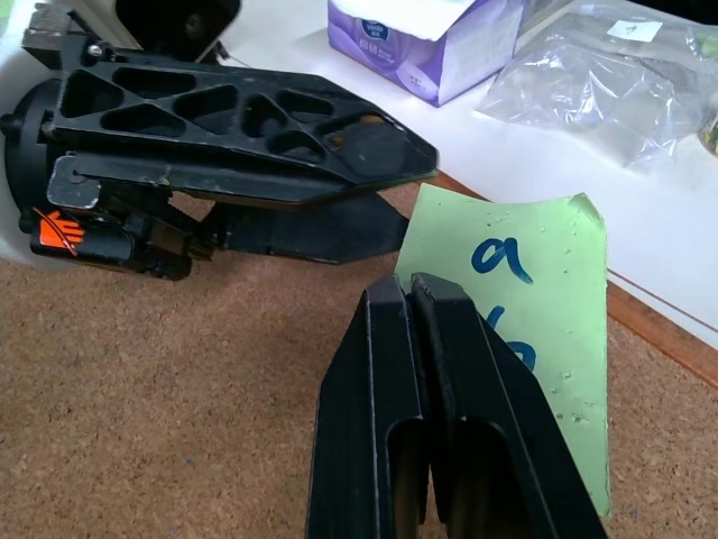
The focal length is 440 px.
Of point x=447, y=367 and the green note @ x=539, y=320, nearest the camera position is point x=447, y=367.
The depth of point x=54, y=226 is 4.2 inches.
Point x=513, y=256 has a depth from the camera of 4.5 inches.
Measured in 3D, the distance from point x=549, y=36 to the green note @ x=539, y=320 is 16.3 inches.
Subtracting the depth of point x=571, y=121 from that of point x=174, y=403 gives -5.9 inches.
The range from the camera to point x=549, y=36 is 16.2 inches.
